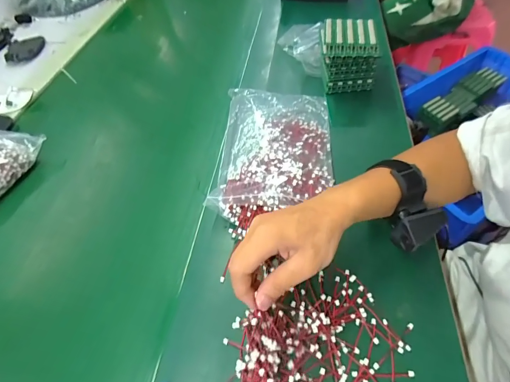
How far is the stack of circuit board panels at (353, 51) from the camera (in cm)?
55.9
